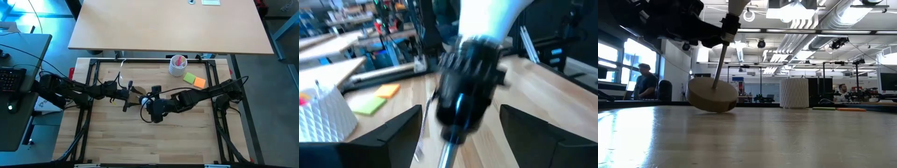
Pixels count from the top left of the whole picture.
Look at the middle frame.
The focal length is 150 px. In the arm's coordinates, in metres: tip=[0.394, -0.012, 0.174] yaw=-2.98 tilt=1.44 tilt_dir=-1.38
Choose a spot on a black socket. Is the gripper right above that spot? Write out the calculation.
Black socket: pixel (467, 93)
Where the gripper would land: (463, 111)
Offset right in the picture ≈ 0.005 m
Offset up in the picture ≈ 0.002 m
Picture right, in the arm's axes = (cos(yaw), sin(yaw)) = (cos(-2.98), sin(-2.98)) = (-0.987, -0.161)
Picture up, in the arm's axes = (-sin(yaw), cos(yaw)) = (0.161, -0.987)
Move = offset right × picture right + offset up × picture up = 0.005 × (-0.987, -0.161) + 0.002 × (0.161, -0.987) = (-0.005, -0.003) m
Target = tip + move = (0.394, -0.012) + (-0.005, -0.003) = (0.389, -0.015) m
Distance to move = √((-0.005)² + (-0.003)²) = 0.006 m
Lined up (within 0.02 m)? 0.006 < 0.02, so yes
